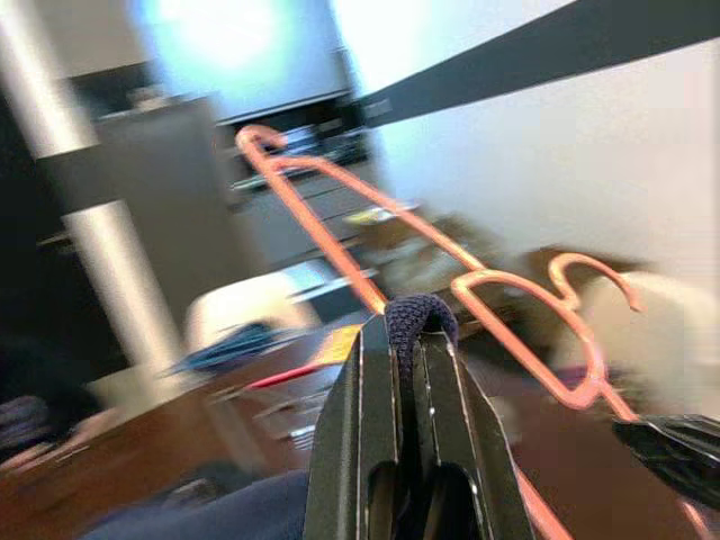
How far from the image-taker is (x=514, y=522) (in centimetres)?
6.2

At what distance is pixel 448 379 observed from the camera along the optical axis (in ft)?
0.26

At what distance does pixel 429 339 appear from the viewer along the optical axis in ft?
0.30

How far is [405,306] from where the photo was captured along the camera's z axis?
10.0 cm

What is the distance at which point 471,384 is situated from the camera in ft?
0.27

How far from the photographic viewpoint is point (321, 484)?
6.6cm

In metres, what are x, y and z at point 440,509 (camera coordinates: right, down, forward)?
(0.011, 0.035, 0.067)

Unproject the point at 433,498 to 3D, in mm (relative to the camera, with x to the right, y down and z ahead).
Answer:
(10, 34, 67)

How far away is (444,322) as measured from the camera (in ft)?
0.32

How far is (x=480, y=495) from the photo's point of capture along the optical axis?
6.3cm

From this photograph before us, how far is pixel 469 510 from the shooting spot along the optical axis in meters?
0.07
